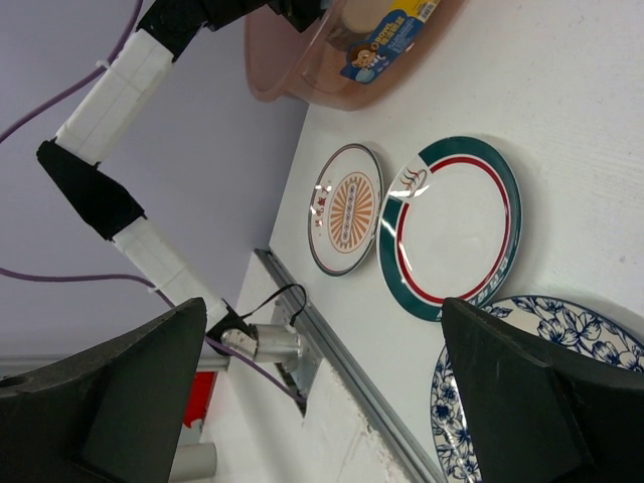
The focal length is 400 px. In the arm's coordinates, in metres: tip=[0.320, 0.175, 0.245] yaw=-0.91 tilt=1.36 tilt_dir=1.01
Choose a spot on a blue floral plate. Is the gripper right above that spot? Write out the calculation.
Blue floral plate: pixel (576, 327)
Spot straight below the gripper: (616, 332)
Gap right in the picture ≈ -0.031 m
Gap up in the picture ≈ 0.008 m
Picture right, in the arm's axes = (cos(yaw), sin(yaw)) = (cos(-0.91), sin(-0.91)) = (0.614, -0.790)
Picture up, in the arm's axes = (-sin(yaw), cos(yaw)) = (0.790, 0.614)
Move = gap right × picture right + gap up × picture up = -0.031 × (0.614, -0.790) + 0.008 × (0.790, 0.614) = (-0.013, 0.029) m
Target = tip + move = (0.320, 0.175) + (-0.013, 0.029) = (0.307, 0.204) m
Distance to move = √((-0.013)² + 0.029²) = 0.032 m
Lined up (within 0.02 m)? 0.032 ≥ 0.02, so no
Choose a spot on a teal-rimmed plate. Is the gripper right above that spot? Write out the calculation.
Teal-rimmed plate: pixel (454, 225)
Spot straight below the gripper: (616, 332)
Gap right in the picture ≈ -0.140 m
Gap up in the picture ≈ 0.128 m
Picture right, in the arm's axes = (cos(yaw), sin(yaw)) = (cos(-0.91), sin(-0.91)) = (0.614, -0.790)
Picture up, in the arm's axes = (-sin(yaw), cos(yaw)) = (0.790, 0.614)
Move = gap right × picture right + gap up × picture up = -0.140 × (0.614, -0.790) + 0.128 × (0.790, 0.614) = (0.015, 0.189) m
Target = tip + move = (0.320, 0.175) + (0.015, 0.189) = (0.335, 0.364) m
Distance to move = √(0.015² + 0.189²) = 0.190 m
Lined up (within 0.02 m)? 0.190 ≥ 0.02, so no
